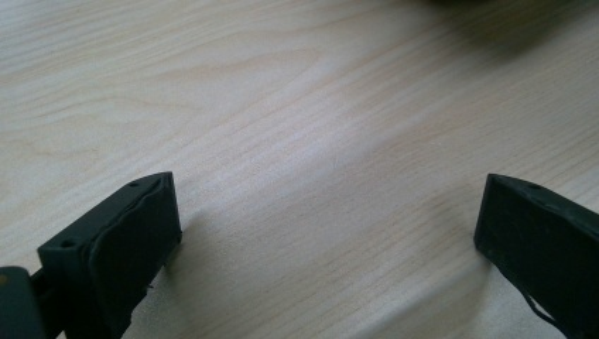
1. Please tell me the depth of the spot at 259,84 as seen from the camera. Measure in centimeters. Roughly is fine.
Maybe 13 cm.
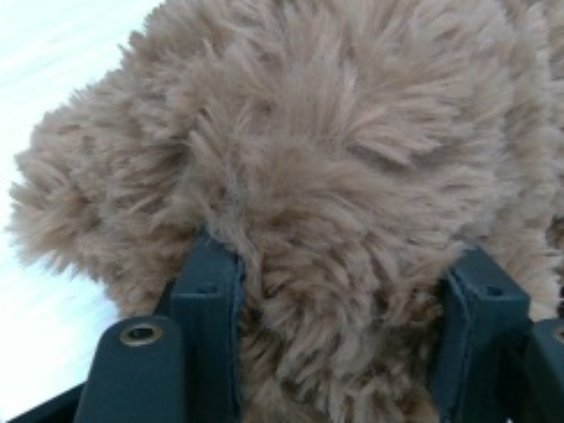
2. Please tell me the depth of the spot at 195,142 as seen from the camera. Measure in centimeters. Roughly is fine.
Maybe 10 cm.
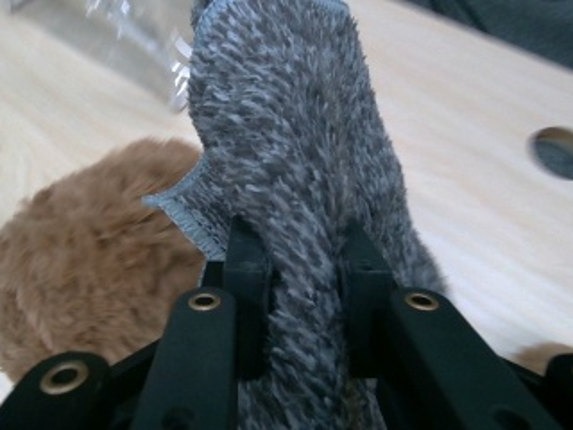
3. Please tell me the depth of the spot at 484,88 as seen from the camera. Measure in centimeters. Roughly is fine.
Maybe 34 cm.
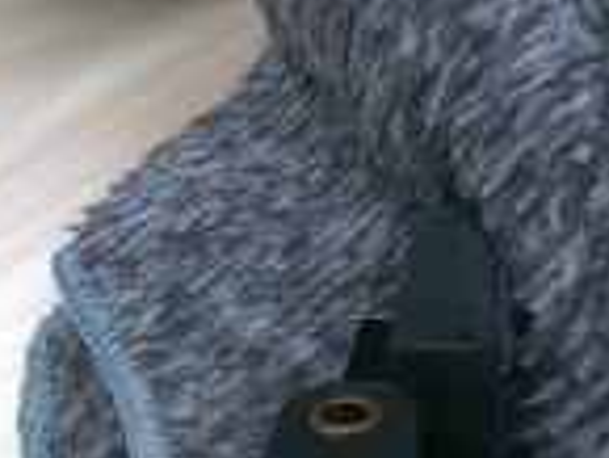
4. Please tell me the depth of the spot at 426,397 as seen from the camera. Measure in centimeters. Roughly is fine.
Maybe 7 cm.
